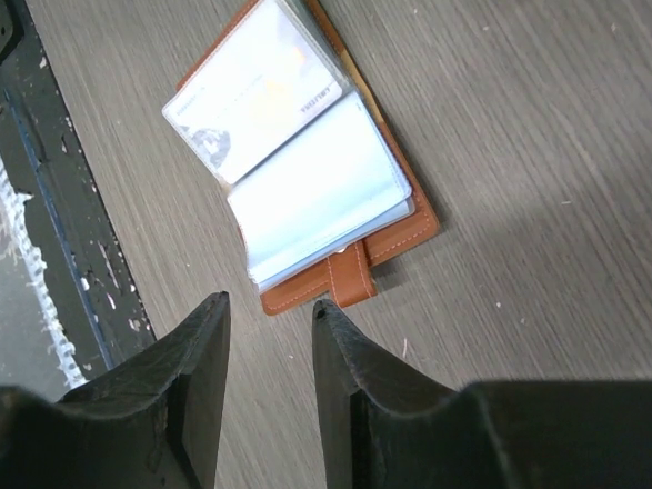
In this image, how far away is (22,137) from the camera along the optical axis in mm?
382

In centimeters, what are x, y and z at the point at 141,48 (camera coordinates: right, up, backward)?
(-12.2, 13.0, -30.8)

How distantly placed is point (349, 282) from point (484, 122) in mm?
92

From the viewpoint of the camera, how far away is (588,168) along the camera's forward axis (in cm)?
19.9

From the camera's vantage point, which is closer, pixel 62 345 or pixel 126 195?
pixel 126 195

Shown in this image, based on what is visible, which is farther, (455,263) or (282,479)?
(282,479)

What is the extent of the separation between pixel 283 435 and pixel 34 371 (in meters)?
0.275

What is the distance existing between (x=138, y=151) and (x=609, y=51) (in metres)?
0.269

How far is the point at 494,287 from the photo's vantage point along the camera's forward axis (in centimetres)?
22.1

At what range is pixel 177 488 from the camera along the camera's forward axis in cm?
6.9

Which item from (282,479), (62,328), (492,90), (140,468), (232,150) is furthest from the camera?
(62,328)

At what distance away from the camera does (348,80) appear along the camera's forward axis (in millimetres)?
231

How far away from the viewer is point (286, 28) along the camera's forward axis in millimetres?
224

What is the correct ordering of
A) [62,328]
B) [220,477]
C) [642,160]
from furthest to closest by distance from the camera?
1. [62,328]
2. [220,477]
3. [642,160]

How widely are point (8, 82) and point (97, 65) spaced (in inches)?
4.80

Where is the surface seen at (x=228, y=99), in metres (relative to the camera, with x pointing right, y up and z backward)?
(-0.051, 0.075, -0.246)

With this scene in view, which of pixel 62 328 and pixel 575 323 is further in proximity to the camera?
pixel 62 328

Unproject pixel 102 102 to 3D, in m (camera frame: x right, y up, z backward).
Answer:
(-0.161, 0.103, -0.333)

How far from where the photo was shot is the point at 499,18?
207 millimetres

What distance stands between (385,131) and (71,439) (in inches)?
8.17

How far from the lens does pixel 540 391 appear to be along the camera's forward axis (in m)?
0.036

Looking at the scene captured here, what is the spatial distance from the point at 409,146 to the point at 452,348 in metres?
0.098

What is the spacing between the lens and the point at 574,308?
207 mm
